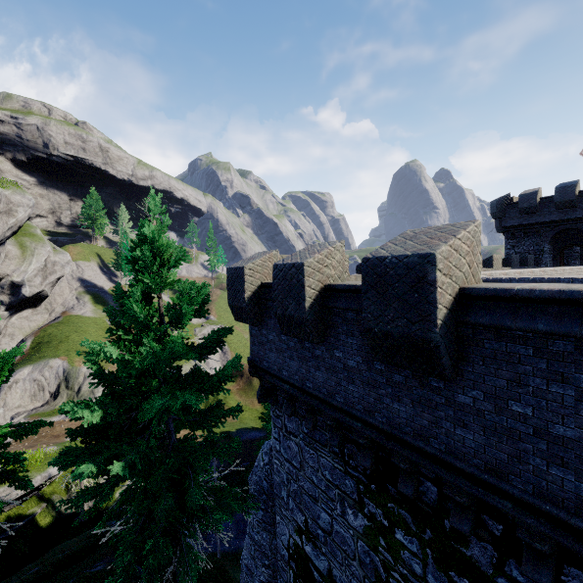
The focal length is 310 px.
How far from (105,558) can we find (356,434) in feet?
40.7

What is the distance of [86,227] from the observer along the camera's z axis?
7270 centimetres

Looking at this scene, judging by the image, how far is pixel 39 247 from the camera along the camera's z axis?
151ft

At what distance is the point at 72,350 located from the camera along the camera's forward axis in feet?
134

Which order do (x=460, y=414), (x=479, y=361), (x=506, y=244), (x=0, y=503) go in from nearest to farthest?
(x=479, y=361)
(x=460, y=414)
(x=0, y=503)
(x=506, y=244)

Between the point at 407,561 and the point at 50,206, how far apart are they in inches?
3380

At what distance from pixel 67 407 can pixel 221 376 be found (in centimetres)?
380

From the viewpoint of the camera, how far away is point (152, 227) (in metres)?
9.69

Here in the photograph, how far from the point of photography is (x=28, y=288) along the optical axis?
42.1 m

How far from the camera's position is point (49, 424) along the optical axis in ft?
34.3

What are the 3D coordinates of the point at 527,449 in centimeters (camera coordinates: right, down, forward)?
(289, 193, 387)

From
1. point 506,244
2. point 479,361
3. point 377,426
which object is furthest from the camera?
point 506,244

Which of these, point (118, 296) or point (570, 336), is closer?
point (570, 336)

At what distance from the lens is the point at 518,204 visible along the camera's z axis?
2797 cm

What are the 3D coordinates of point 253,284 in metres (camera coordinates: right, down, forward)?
(-1.13, -0.21, 9.32)

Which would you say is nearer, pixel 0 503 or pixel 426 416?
pixel 426 416

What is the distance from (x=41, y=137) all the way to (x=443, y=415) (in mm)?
83273

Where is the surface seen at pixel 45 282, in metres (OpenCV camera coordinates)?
(-35.24, -1.29, 45.14)

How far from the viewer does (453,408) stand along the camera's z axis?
182 inches

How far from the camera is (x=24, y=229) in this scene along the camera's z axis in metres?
47.9

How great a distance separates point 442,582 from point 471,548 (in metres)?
1.11

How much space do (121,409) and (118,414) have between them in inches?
11.9

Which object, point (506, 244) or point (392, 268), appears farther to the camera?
point (506, 244)
